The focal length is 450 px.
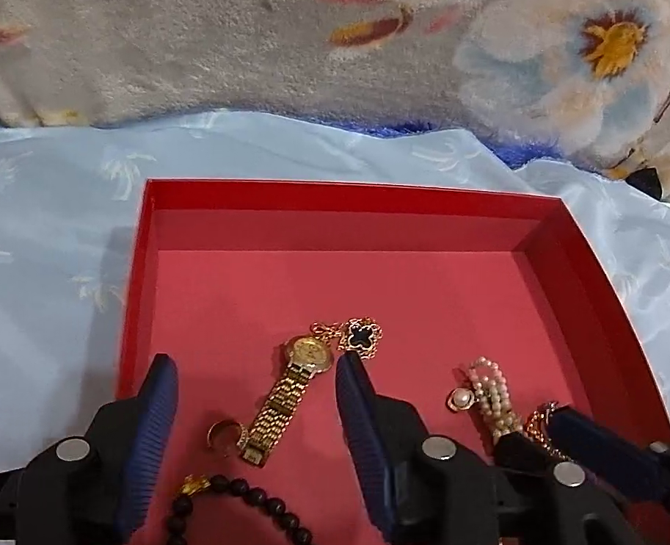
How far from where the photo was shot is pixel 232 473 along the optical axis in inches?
6.51

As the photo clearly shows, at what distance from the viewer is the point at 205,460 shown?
16.5 cm

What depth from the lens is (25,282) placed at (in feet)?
0.63

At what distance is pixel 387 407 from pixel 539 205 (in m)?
0.21

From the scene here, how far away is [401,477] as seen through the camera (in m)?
0.08

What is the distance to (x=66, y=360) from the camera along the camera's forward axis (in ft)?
0.58

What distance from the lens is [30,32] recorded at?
22.4 cm

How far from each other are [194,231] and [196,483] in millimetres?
123

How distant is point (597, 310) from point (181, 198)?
0.756 feet

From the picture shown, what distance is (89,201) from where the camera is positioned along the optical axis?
0.24 meters

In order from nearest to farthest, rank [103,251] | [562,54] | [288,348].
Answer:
[288,348] < [103,251] < [562,54]

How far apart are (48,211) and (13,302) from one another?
0.07 m

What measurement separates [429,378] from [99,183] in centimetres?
22.2

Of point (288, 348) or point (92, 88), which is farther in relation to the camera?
point (92, 88)

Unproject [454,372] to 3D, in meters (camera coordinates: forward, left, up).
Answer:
(0.220, -0.062, -0.050)

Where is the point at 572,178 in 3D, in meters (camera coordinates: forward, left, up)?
(0.325, -0.196, 0.071)

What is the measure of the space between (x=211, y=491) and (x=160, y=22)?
0.892 feet

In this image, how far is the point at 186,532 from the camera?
14.5 centimetres

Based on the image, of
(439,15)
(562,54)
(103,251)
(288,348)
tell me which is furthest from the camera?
(562,54)

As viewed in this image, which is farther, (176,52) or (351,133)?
(351,133)

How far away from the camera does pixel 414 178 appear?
0.30m

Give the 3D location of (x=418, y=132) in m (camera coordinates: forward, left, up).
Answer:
(0.348, -0.070, 0.110)

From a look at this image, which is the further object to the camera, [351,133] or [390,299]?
[351,133]
